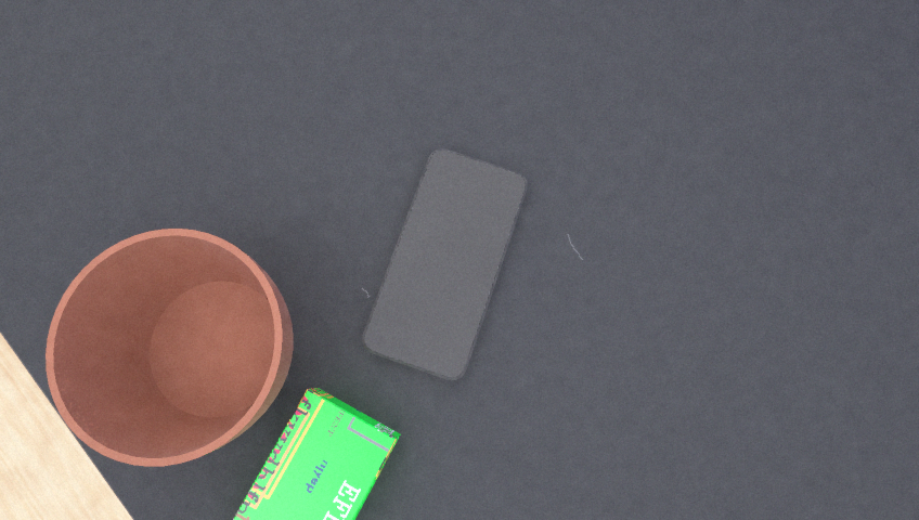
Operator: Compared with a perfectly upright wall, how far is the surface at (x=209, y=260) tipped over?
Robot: 15 deg
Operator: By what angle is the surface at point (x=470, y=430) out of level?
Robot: 0 deg
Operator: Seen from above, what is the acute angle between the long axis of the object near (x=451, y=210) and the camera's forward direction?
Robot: 20 deg
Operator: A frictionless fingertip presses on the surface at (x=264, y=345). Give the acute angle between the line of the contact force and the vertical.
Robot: 0 deg
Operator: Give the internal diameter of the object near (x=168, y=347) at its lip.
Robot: 5 inches
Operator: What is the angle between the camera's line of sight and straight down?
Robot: 11 deg
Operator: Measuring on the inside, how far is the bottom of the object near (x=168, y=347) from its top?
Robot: 3 inches
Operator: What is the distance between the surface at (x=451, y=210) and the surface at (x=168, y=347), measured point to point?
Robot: 8 inches
